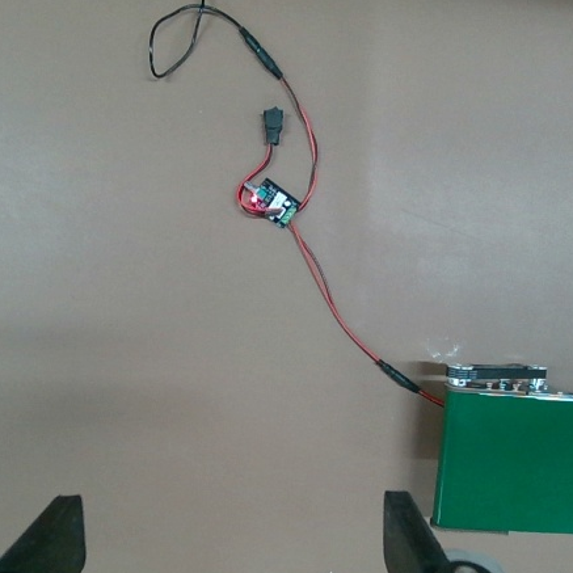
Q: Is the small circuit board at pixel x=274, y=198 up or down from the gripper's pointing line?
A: Move up.
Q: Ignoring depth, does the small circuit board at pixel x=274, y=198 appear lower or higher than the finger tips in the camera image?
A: In the camera image, the small circuit board at pixel x=274, y=198 appears higher than the finger tips.
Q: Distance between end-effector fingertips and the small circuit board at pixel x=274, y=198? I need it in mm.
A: 446 millimeters away.
